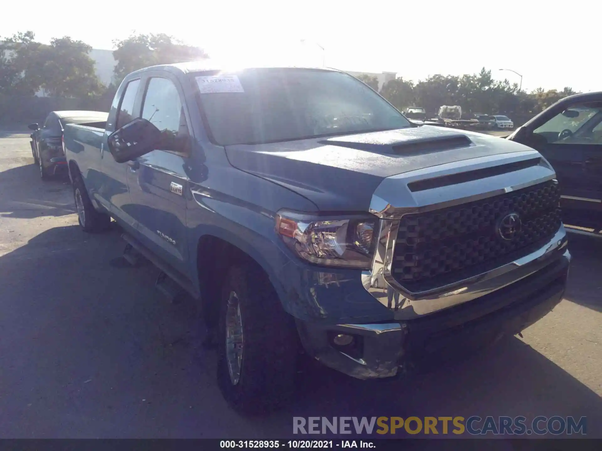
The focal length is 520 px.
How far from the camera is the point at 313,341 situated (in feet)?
7.91

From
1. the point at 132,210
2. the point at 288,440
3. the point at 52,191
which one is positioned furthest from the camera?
the point at 52,191

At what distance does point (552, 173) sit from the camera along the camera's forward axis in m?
3.05

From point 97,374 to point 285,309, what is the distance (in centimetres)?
183

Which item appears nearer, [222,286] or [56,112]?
[222,286]

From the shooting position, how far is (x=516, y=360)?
349 centimetres

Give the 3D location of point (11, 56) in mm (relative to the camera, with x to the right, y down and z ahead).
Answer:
(-25720, -15054, 45875)

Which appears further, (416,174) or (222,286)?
(222,286)

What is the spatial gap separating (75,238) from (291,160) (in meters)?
5.18

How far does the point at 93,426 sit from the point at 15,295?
8.36ft

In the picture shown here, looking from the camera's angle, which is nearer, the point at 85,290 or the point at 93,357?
the point at 93,357

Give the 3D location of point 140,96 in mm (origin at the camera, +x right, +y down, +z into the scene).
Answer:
(-1412, -1133, 4547)

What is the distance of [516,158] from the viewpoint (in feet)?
9.41

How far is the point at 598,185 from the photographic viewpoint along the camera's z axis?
5.28 m

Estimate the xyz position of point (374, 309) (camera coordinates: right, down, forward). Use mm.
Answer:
(331, 376, 2312)

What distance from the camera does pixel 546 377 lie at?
10.8ft

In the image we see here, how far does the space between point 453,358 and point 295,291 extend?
83 centimetres

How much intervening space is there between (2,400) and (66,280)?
2.23 meters

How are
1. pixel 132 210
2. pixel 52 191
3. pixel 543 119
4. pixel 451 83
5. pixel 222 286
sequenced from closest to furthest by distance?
pixel 222 286
pixel 132 210
pixel 543 119
pixel 52 191
pixel 451 83

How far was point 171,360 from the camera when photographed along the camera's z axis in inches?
147

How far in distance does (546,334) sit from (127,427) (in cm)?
300

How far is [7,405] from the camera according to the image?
3.24m

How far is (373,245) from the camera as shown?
2324 millimetres
